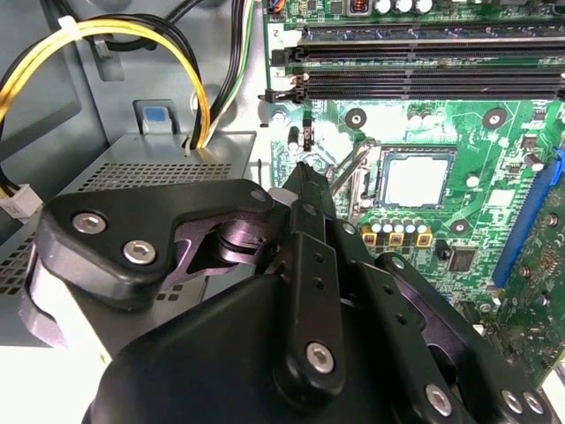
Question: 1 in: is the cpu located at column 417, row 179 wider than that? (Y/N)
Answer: Y.

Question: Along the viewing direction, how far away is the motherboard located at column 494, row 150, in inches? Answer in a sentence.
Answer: Seen from the camera, the motherboard located at column 494, row 150 lies at a depth of 8 in.

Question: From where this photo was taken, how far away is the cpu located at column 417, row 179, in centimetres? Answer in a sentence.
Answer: From the lens, the cpu located at column 417, row 179 is about 21 cm away.

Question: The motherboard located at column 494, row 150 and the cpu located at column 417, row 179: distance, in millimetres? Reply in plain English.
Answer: Straight-line distance, the motherboard located at column 494, row 150 to the cpu located at column 417, row 179: 46 mm.

